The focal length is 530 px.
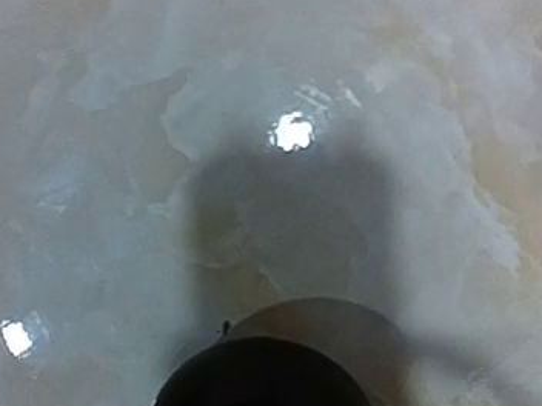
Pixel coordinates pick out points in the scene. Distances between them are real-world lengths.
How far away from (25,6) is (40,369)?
7.4 centimetres

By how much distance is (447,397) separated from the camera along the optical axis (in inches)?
3.67

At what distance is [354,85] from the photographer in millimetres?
93

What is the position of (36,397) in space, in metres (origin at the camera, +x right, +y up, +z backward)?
(-0.049, -0.040, -0.096)

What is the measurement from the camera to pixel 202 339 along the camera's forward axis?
0.311 ft

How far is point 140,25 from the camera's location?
0.094 m

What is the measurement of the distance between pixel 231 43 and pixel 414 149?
3.9cm

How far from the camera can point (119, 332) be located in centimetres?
9.5

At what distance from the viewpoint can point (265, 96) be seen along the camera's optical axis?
9.4cm

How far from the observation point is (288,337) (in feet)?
0.309

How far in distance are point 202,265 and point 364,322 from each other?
3.1 centimetres

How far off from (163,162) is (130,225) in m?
0.013

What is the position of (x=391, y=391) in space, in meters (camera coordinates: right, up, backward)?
(0.023, -0.036, -0.094)

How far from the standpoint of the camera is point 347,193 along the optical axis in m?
0.093

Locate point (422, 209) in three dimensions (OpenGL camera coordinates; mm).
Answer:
(28, -1, -93)

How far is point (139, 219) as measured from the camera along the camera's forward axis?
0.311 ft

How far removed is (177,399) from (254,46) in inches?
2.47
